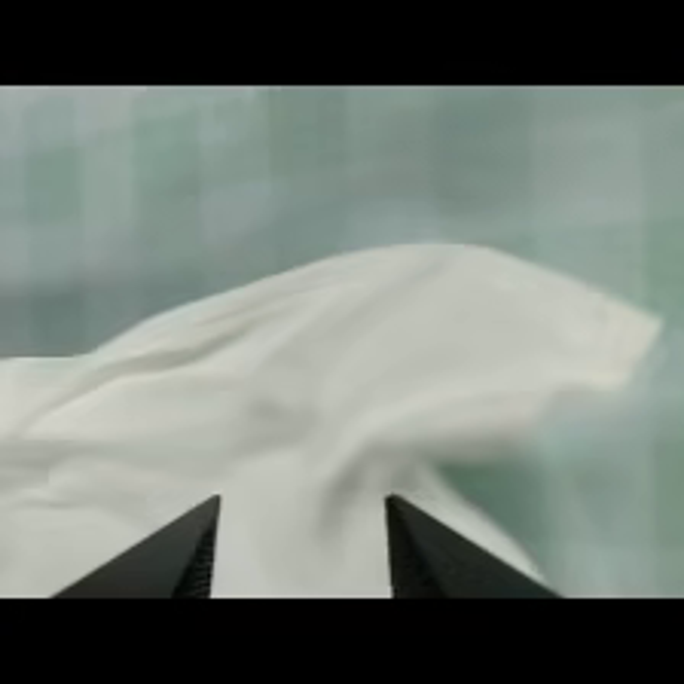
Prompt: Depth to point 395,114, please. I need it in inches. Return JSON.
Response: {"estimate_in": 12.5}

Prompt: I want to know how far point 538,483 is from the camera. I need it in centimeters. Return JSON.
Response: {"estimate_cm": 29.1}

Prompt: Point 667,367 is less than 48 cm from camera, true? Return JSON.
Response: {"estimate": true}

